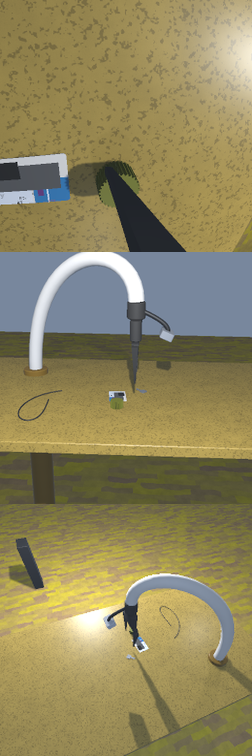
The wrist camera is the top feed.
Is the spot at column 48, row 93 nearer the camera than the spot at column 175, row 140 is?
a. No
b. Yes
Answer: b
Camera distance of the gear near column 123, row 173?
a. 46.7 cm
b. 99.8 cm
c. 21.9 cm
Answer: c
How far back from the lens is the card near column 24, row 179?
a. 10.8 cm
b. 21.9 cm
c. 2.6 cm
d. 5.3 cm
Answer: b
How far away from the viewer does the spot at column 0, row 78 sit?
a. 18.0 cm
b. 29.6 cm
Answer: a
